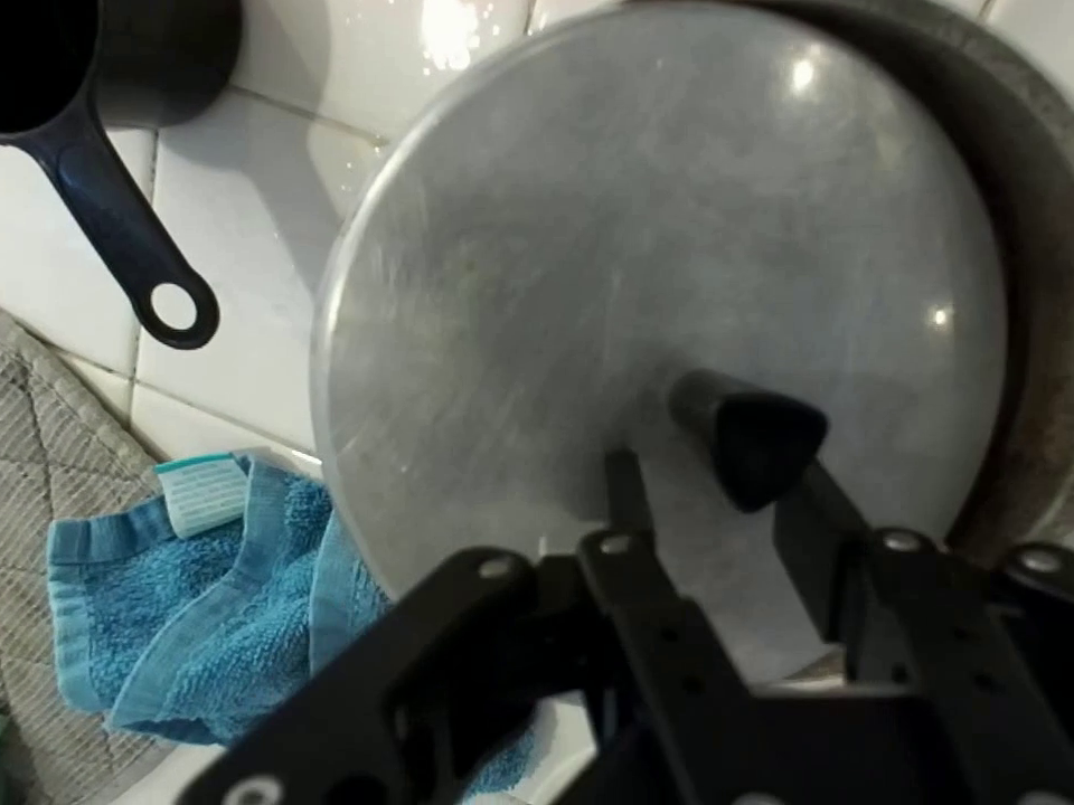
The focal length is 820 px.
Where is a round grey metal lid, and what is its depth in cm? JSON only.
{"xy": [672, 202], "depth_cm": 16.1}
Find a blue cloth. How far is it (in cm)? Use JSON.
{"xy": [205, 618], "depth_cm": 26.9}
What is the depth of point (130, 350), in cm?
29.7
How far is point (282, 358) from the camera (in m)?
0.28
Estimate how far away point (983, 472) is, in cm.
19.3
